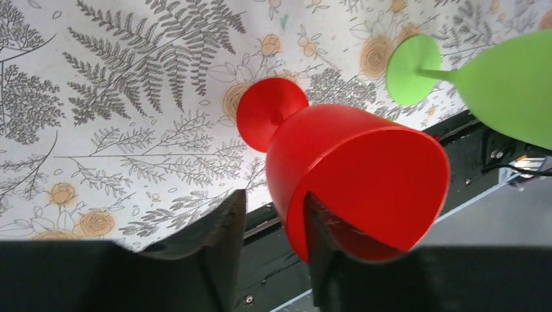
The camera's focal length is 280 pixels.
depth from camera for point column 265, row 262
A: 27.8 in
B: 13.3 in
B: 13.3 in
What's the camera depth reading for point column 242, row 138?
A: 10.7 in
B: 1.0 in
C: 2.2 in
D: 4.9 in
A: 10.7 in
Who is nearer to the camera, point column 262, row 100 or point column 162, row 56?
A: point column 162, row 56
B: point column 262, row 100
A: point column 162, row 56
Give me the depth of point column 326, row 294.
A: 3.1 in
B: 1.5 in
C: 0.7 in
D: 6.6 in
A: 3.1 in
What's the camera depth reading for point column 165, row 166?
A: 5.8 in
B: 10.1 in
B: 10.1 in
